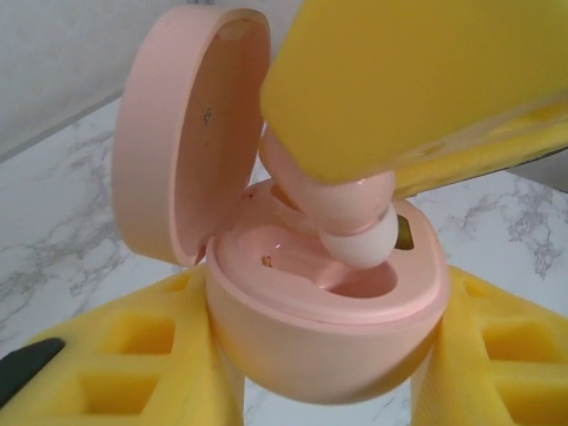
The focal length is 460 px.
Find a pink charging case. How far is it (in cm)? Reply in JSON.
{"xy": [323, 331], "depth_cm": 6.6}
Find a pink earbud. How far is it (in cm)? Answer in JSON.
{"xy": [352, 215], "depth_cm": 6.2}
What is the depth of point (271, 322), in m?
0.068
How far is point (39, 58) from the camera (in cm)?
56.3
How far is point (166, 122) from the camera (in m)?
0.069
